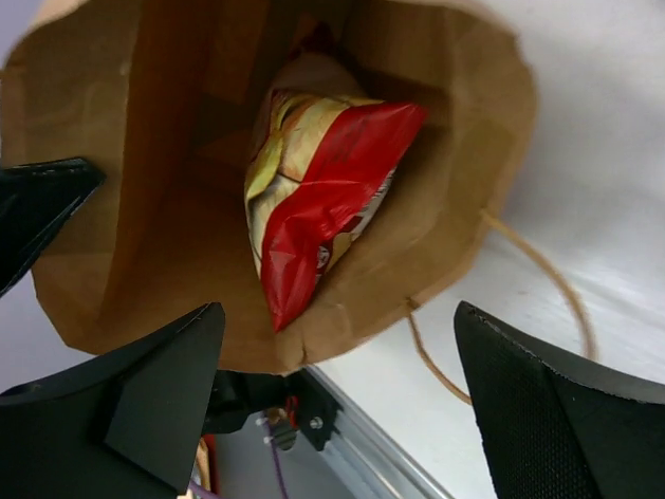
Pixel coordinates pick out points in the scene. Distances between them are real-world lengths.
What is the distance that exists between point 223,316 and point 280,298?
0.398 ft

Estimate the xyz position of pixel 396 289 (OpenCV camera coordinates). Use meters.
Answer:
(0.039, 0.024, 0.249)

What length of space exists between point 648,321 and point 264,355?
22.6 centimetres

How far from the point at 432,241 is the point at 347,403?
0.257 meters

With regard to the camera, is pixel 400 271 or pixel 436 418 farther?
pixel 436 418

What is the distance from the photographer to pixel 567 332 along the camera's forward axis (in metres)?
0.261

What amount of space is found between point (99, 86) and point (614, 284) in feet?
0.962

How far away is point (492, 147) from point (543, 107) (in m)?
0.093

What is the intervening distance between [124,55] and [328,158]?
0.359 feet

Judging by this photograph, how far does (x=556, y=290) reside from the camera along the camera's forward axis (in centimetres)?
26.5

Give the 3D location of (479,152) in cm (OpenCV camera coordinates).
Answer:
(7.6, -5.0, 21.3)

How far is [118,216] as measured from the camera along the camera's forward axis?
241 millimetres

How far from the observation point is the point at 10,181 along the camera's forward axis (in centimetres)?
19.7

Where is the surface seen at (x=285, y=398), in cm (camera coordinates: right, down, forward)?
(-5.7, 18.2, 50.8)

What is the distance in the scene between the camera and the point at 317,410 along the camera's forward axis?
46.4 centimetres

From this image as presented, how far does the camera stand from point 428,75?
0.243 meters

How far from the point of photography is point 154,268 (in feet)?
1.014

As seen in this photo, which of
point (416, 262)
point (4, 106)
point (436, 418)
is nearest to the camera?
point (4, 106)

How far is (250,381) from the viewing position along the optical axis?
0.481 meters

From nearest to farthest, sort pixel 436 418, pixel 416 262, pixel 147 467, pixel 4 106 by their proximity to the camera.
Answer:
pixel 147 467 < pixel 4 106 < pixel 416 262 < pixel 436 418

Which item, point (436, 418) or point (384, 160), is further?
point (436, 418)

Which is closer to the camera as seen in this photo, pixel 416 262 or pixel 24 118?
pixel 24 118

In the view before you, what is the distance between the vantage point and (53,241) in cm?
22.8
